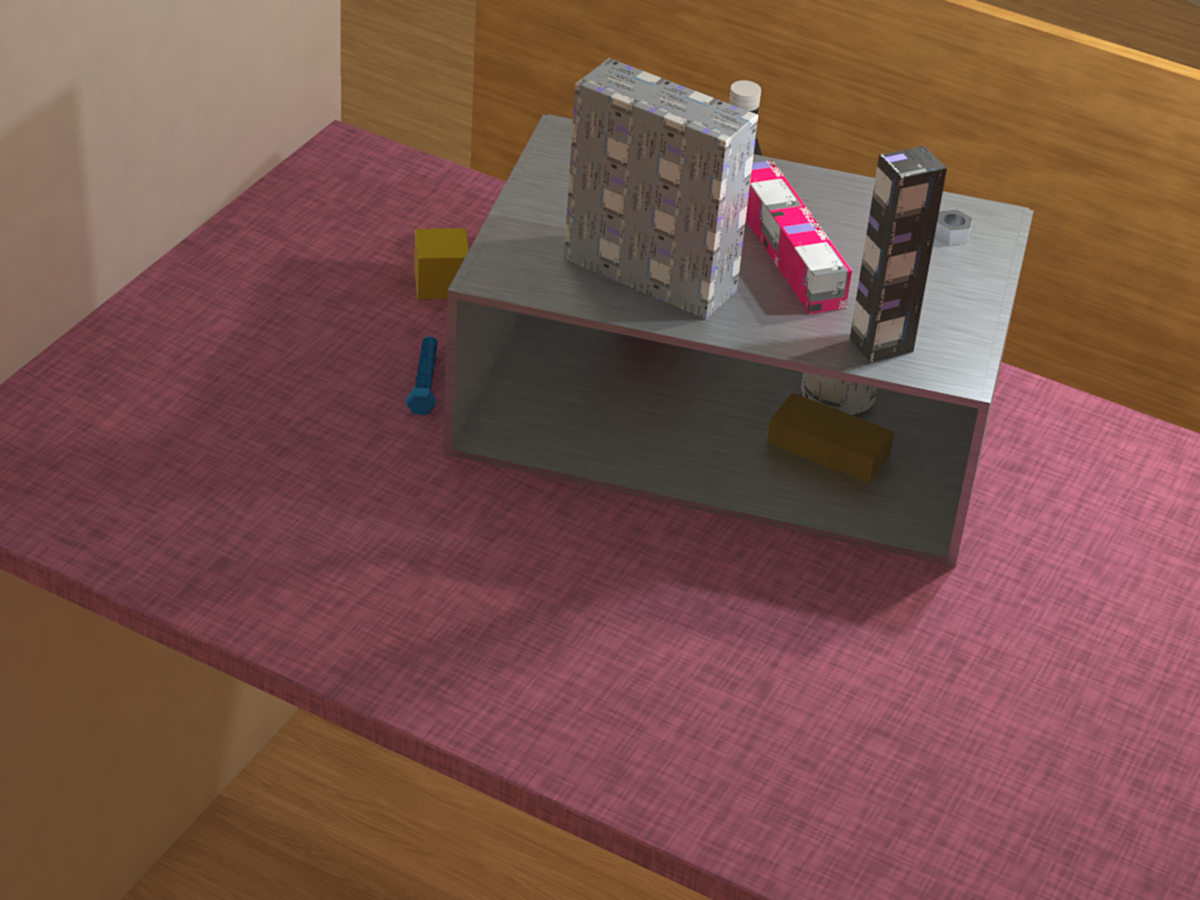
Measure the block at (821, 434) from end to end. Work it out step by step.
True span ~ 11.6 cm
Edge pixels: (773, 415), (886, 459)
Span in the image = sqrt((886 - 773)**2 + (459 - 415)**2) = 121 px
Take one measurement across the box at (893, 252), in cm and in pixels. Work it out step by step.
True span ~ 5.7 cm
Edge pixels: (864, 248), (930, 259)
Span in the image = sqrt((930 - 864)**2 + (259 - 248)**2) = 67 px
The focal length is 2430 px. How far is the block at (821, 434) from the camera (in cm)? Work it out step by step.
Distance from the camera = focal length * true span / span in the image = 2430 * 11.6 / 121 = 233.0 cm
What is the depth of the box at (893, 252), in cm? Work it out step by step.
Distance from the camera = focal length * true span / span in the image = 2430 * 5.7 / 67 = 206.7 cm
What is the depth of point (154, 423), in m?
2.31
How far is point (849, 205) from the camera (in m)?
2.32
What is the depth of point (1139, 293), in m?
2.75
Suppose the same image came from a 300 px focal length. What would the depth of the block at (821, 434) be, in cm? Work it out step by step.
Distance from the camera = focal length * true span / span in the image = 300 * 11.6 / 121 = 28.8 cm
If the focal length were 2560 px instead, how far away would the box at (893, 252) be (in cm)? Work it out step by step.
Distance from the camera = focal length * true span / span in the image = 2560 * 5.7 / 67 = 217.8 cm
